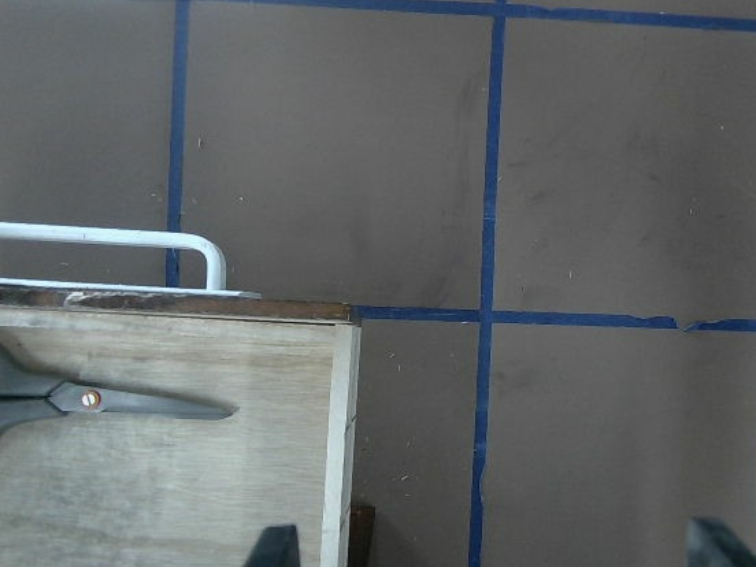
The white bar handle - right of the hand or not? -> no
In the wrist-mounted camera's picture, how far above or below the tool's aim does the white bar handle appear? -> up 8.0 cm
